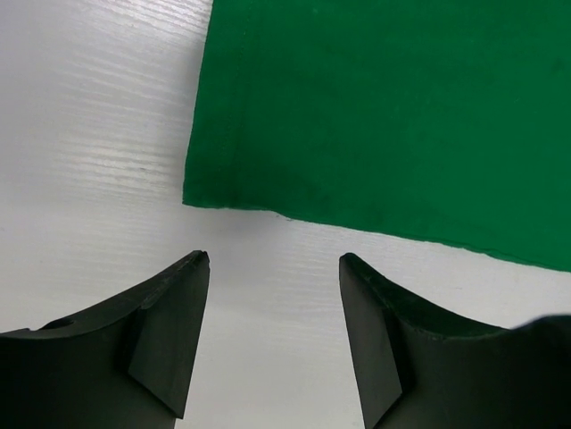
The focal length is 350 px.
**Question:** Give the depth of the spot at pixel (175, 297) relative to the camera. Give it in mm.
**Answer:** The depth is 102 millimeters.

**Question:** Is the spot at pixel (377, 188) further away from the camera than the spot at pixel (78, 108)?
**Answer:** Yes.

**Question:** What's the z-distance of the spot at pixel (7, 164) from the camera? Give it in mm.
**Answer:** It's about 157 millimeters away.

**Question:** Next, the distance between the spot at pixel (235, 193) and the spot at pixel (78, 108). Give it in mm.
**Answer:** Somewhere around 79 millimeters.

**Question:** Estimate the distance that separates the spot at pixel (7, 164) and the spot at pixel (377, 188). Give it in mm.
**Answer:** About 179 millimeters, straight-line.

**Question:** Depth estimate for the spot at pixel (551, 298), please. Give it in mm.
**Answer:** It's 247 millimeters away.

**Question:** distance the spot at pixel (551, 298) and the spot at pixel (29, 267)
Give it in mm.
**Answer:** 331 millimeters or so.

